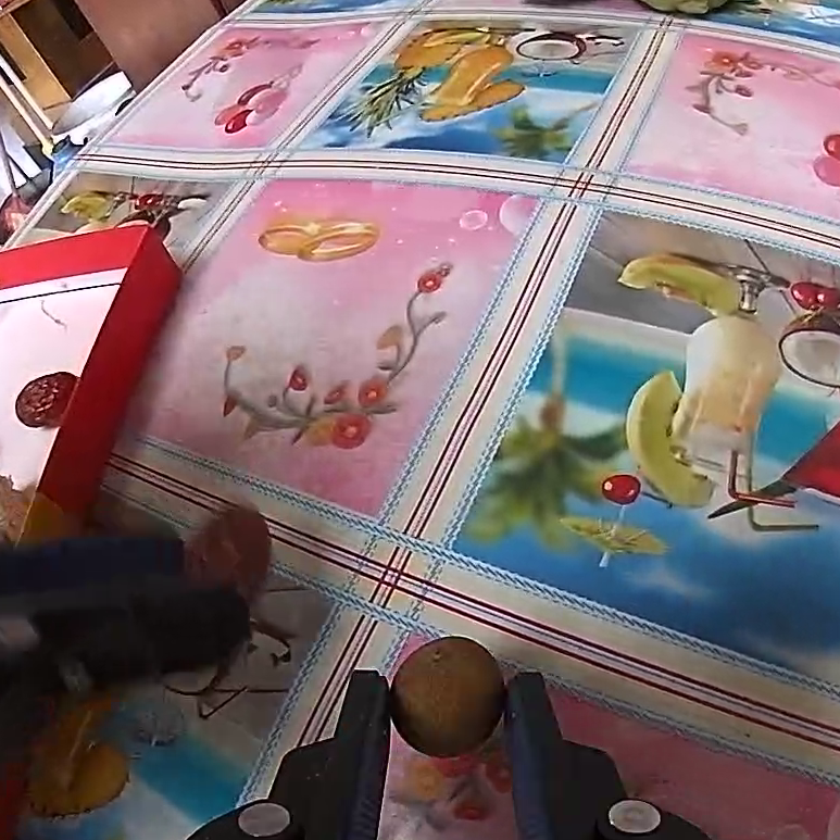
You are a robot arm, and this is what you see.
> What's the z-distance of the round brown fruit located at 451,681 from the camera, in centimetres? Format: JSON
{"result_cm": 11.5}
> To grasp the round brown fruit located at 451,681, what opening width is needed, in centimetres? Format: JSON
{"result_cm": 2.0}
